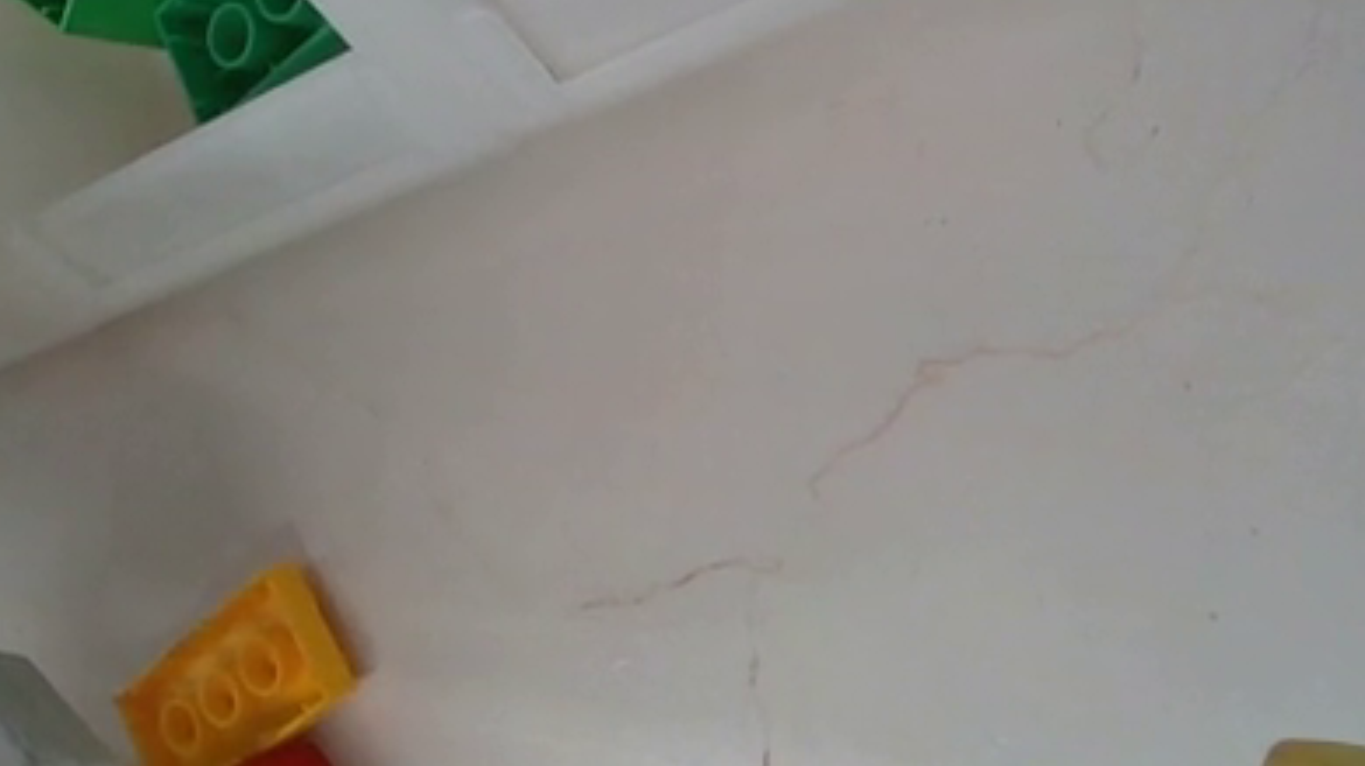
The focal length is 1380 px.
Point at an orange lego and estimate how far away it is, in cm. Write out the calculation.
Location: (260, 669)
Endpoints: (197, 630), (272, 748)
Size in the image = sqrt((272 - 197)^2 + (748 - 630)^2) = 140 px
Actual size: about 3.2 cm
Depth = focal length * actual size / size in the image = 1380 * 3.2 / 140 = 31.5 cm
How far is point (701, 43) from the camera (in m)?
0.210
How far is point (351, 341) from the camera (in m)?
0.294
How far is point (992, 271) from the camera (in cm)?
21.7
